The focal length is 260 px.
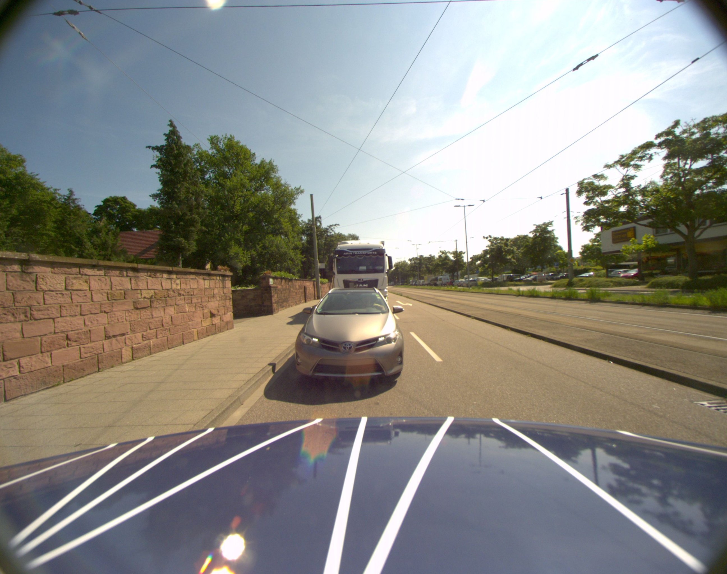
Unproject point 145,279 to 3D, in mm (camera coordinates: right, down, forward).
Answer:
(-4719, -221, 5499)

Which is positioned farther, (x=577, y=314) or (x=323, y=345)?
(x=577, y=314)

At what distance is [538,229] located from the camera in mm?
40351

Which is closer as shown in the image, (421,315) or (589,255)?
(421,315)

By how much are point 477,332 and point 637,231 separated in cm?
3163

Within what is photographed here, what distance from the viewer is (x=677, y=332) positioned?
6527mm

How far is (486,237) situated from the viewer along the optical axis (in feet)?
153

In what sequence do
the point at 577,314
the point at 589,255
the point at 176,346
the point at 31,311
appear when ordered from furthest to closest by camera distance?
the point at 589,255
the point at 577,314
the point at 176,346
the point at 31,311

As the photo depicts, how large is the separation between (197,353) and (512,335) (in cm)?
860

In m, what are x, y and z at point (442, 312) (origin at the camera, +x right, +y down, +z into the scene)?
(4.26, 1.22, 14.04)

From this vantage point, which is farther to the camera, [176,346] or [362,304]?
[176,346]

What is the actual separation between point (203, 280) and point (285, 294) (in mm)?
8618

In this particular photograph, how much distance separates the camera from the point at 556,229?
40424mm

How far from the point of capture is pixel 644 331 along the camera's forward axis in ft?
22.6

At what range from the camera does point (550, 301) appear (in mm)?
14792

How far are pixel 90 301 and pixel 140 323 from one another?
106 cm

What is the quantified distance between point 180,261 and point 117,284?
1167 cm

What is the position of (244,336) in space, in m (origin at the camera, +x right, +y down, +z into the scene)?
(-3.93, 1.52, 8.31)

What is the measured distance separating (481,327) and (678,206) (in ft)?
73.2

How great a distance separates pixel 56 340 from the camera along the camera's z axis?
386cm

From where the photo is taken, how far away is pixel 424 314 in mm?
13183

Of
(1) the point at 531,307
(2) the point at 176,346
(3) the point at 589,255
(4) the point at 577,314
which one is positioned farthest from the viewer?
(3) the point at 589,255

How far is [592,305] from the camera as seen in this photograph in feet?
39.7
